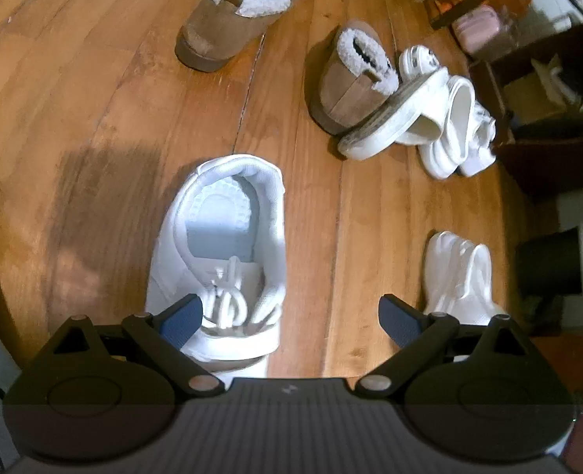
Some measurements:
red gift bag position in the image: no red gift bag visible
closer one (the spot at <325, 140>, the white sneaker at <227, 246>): the white sneaker at <227, 246>
